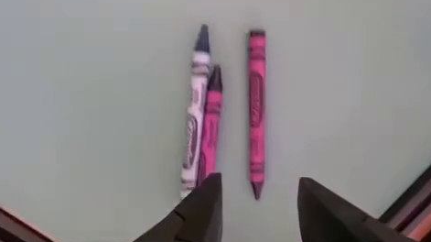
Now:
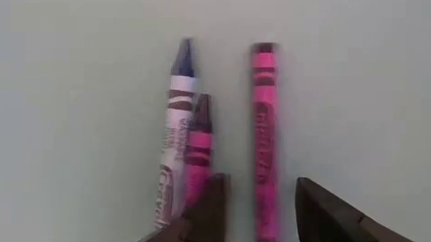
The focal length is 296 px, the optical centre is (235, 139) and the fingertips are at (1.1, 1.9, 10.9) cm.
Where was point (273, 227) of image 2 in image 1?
[260, 155]
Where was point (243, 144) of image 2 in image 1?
[242, 98]
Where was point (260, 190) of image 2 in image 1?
[253, 131]
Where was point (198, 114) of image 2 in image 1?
[213, 79]
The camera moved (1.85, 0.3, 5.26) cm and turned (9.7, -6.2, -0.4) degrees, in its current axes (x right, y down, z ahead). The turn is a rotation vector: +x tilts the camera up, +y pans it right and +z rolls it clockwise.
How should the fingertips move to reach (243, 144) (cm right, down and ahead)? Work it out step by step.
In image 1: (242, 98)
Lens distortion: small
With the camera's turn undone = (242, 98) rotated by (-9.7, 6.2, 0.4) degrees = (274, 148)
Shift in x = 274 - 243 = 31 px
Pixels from centre = 274 - 235 = 39 px
Depth = (focal length * move right - pixels from centre * move ahead) / shift = (296 * 1.85 - 39 * 5.26) / 31 = (547.6 - 205.14) / 31 = 342.46 / 31 = 11.0 cm
Right of the camera = (x - centre x) * depth / focal length = (243 - 235) * 11.0 / 296 = 0.3 cm
Down from the camera = (y - centre y) * depth / focal length = (144 - 139) * 11.0 / 296 = 0.2 cm
From the fingertips = (right, down, depth) - fingertips = (0.3, 0.2, 11.0) - (1.1, 1.9, 10.9) = (-0.8, -1.7, 0.1) cm
Between the fingers? maybe
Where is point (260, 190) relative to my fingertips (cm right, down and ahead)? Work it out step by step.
In image 1: (253, 131)
Lens distortion: small
With the camera's turn undone = (253, 131) rotated by (-9.7, 6.2, 0.4) degrees = (286, 182)
Shift in x = 286 - 260 = 26 px
Pixels from centre = 286 - 235 = 51 px
Depth = (focal length * move right - pixels from centre * move ahead) / shift = (296 * 1.85 - 51 * 5.26) / 26 = (547.6 - 268.26) / 26 = 279.34 / 26 = 10.7 cm
Right of the camera = (x - centre x) * depth / focal length = (260 - 235) * 10.7 / 296 = 0.9 cm
Down from the camera = (y - centre y) * depth / focal length = (190 - 139) * 10.7 / 296 = 1.8 cm
From the fingertips = (right, down, depth) - fingertips = (0.9, 1.8, 10.7) - (1.1, 1.9, 10.9) = (-0.2, -0.1, -0.2) cm
Between the fingers? yes
